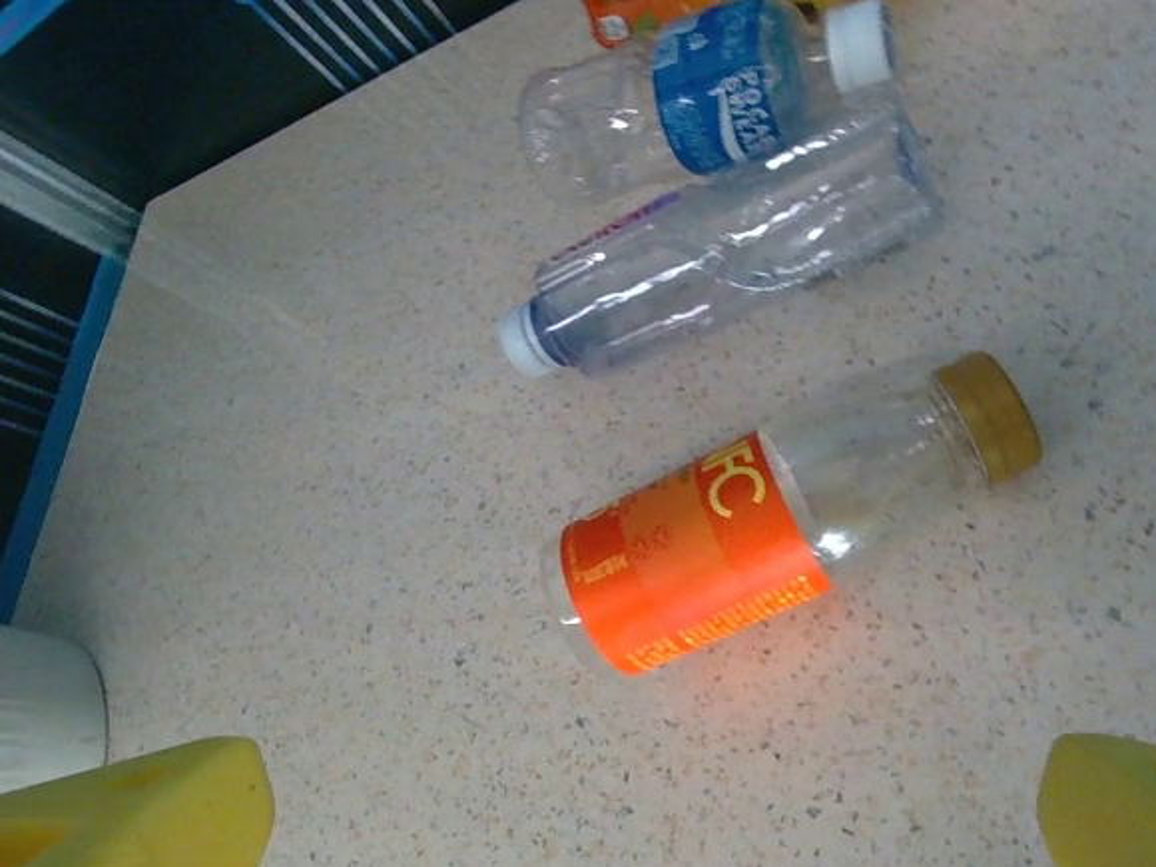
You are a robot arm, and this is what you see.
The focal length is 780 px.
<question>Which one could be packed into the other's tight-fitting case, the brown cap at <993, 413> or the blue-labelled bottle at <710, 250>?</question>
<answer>the brown cap</answer>
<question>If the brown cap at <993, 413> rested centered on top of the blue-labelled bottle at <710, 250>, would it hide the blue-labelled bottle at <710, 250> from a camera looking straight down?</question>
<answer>no</answer>
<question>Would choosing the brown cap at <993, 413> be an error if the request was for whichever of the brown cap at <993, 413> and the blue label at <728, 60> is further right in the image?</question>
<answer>no</answer>
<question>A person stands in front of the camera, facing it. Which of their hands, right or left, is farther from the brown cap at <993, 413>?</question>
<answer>right</answer>
